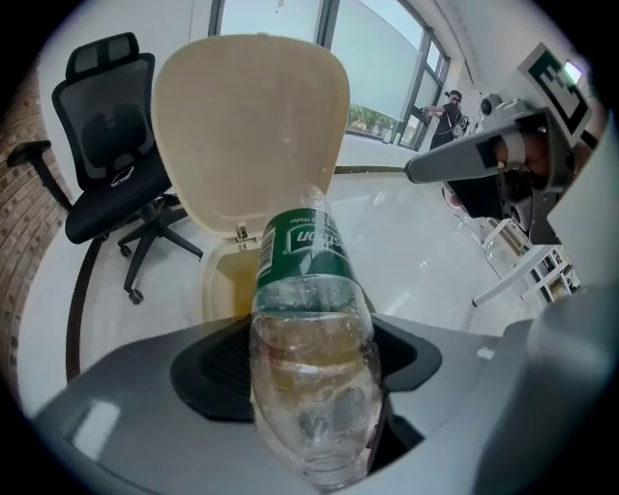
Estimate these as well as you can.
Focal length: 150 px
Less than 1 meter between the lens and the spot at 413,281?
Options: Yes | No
Yes

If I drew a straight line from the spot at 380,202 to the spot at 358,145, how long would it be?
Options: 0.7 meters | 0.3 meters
0.7 meters

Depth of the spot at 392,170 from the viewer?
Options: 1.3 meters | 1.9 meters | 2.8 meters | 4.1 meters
1.9 meters

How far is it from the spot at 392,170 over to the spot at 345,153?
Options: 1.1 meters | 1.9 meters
1.1 meters

